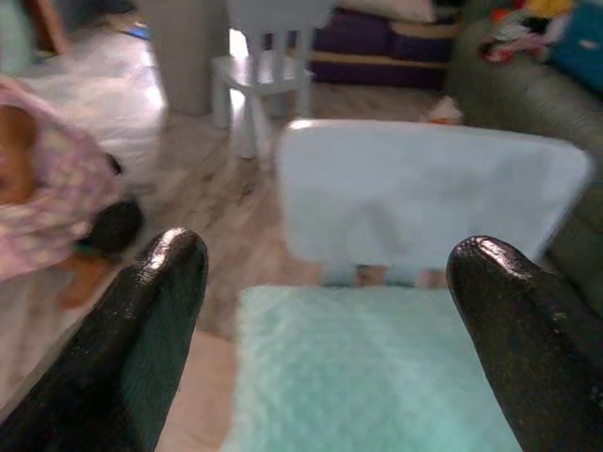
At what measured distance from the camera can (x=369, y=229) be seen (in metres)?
0.494

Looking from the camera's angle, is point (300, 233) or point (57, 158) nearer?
point (300, 233)

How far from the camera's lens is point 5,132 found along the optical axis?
808mm

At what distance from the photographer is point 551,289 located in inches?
2.92

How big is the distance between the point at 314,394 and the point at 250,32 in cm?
111.2

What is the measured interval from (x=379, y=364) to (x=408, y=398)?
43 millimetres

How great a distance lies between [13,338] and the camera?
2.971ft

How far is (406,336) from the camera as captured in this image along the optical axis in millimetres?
442

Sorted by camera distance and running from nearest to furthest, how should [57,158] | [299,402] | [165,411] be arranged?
[165,411] → [299,402] → [57,158]

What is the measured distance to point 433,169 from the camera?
0.452 metres

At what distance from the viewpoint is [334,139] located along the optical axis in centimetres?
43.1

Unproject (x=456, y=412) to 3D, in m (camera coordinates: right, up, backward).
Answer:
(0.151, -0.189, -0.386)

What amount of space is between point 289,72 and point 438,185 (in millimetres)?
1077

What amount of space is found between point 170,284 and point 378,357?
381 mm

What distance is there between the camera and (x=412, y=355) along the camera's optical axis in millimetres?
422

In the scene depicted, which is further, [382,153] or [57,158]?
[57,158]

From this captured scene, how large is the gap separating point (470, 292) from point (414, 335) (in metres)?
0.376

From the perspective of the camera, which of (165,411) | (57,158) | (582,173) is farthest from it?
(57,158)

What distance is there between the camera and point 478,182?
46.2 cm

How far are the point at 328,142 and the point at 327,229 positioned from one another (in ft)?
0.377

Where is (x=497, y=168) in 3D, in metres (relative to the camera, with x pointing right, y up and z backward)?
(0.227, 0.068, -0.454)

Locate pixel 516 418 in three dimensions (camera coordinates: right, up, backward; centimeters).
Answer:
(4.2, -3.9, -7.7)

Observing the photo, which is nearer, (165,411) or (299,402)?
(165,411)
